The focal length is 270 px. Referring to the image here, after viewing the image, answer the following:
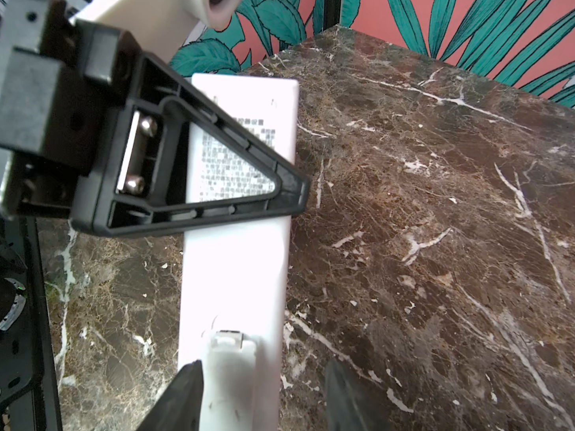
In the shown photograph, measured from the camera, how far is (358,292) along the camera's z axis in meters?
0.27

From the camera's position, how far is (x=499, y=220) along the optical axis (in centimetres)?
31.7

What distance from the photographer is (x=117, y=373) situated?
23.3cm

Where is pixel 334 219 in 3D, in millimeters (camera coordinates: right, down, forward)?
(55, 5, 327)

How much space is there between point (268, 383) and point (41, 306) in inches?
12.41

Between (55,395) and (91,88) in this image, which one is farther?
(55,395)

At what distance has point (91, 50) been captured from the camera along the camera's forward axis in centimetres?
8.3

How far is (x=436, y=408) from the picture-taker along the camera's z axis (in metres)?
0.22

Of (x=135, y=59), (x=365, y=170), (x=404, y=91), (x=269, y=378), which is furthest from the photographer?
(x=404, y=91)

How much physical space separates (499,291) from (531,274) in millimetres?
38

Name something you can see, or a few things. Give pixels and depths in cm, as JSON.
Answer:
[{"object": "battery cover", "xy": [231, 374], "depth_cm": 11.0}, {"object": "printed label", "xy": [234, 160], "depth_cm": 11.6}]

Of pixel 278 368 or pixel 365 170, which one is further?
pixel 365 170

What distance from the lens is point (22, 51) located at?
7.1 cm

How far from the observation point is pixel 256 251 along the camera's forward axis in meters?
0.12

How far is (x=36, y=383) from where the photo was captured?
8.92 inches

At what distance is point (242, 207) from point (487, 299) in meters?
0.27

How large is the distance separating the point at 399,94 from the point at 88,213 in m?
0.50

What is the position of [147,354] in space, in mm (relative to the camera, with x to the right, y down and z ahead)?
(-136, 127, 242)
